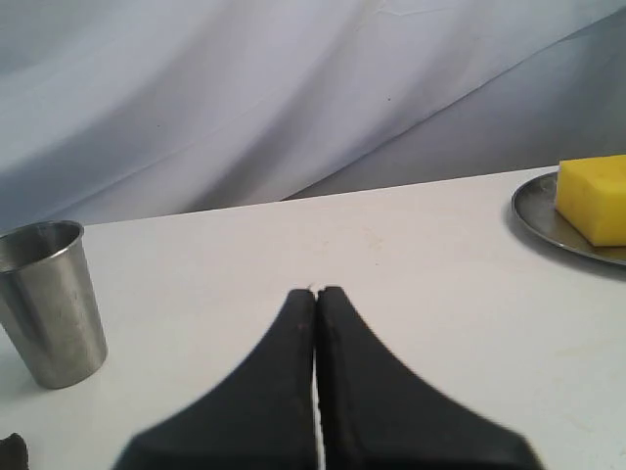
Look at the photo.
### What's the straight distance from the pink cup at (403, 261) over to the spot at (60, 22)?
I can't answer that: there isn't a pink cup in the photo.

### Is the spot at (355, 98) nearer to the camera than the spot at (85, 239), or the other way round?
the spot at (85, 239)

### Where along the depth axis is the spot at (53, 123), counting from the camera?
28.4 inches

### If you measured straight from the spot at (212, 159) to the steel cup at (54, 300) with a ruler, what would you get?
18.6 inches

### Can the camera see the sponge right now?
yes

